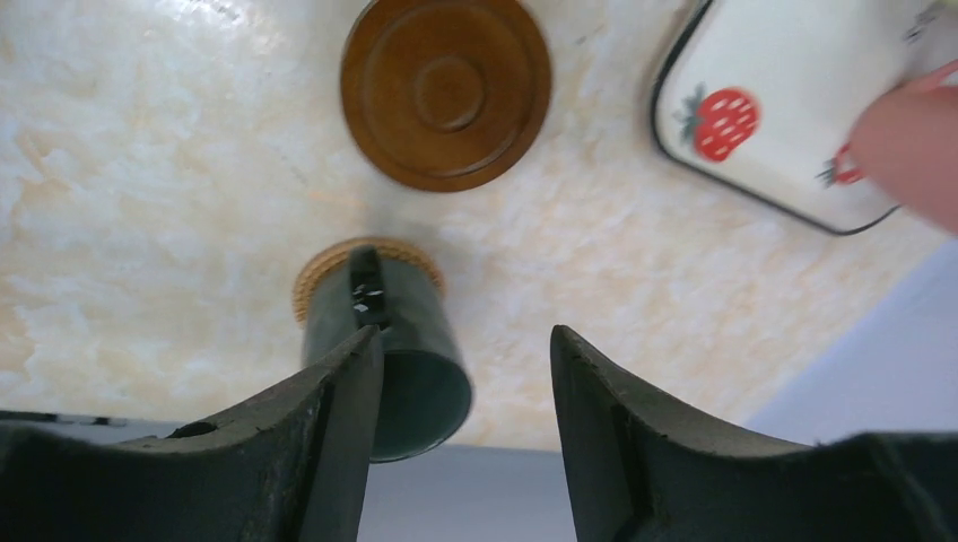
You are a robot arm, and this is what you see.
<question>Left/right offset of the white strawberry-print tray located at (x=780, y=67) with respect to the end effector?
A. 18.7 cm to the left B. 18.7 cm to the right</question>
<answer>B</answer>
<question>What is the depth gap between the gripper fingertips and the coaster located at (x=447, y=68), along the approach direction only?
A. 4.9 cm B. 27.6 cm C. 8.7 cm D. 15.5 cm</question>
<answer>D</answer>
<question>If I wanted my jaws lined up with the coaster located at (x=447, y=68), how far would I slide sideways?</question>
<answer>1.1 cm to the left</answer>
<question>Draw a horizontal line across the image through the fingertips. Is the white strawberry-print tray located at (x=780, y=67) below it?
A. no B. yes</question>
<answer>A</answer>
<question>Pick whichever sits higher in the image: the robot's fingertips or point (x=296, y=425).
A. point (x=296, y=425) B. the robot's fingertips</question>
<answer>B</answer>
